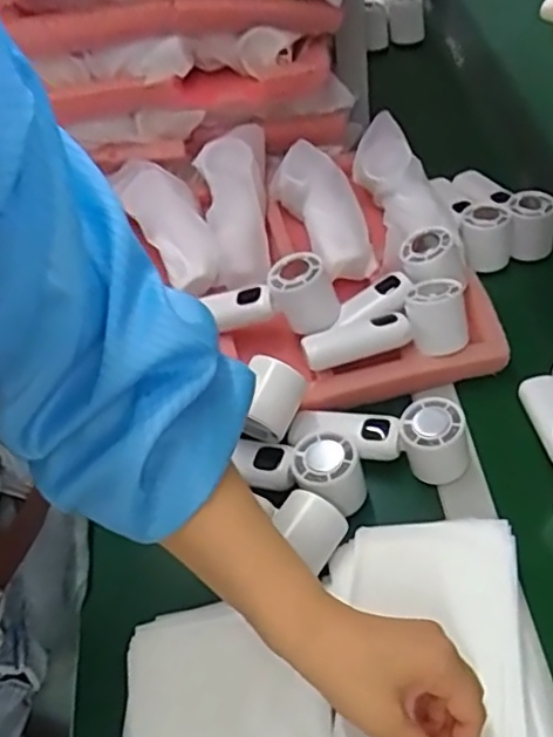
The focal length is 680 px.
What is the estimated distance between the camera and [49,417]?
376 millimetres

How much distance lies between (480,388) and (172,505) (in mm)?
367

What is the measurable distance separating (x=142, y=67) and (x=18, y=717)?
607 mm

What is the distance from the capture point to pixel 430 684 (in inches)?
14.12

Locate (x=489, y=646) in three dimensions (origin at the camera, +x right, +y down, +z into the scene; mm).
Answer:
(151, 199, 450)

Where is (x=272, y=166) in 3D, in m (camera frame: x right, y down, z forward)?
(0.001, -0.235, 0.850)

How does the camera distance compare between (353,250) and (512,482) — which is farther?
(353,250)

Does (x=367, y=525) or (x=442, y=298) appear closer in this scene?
(x=367, y=525)

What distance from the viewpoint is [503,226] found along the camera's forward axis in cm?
71.7

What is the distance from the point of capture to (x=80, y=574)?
0.55 meters

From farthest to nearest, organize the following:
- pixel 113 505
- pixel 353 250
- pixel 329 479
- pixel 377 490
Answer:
1. pixel 353 250
2. pixel 377 490
3. pixel 329 479
4. pixel 113 505

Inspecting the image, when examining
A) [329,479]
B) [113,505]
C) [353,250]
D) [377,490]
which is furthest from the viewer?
[353,250]

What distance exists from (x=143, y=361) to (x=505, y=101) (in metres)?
0.90

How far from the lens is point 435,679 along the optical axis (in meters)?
0.36

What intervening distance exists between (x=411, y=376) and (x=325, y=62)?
1.161 feet

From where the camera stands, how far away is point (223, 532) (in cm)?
37.9

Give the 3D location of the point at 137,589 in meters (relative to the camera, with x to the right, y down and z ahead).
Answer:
(-0.106, 0.175, 0.541)

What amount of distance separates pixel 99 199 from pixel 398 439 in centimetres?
30.8

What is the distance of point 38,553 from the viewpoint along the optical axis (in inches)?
18.31

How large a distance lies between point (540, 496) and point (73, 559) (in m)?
0.39

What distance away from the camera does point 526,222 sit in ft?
2.37

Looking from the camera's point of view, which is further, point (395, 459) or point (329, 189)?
point (329, 189)

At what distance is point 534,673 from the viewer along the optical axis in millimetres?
442
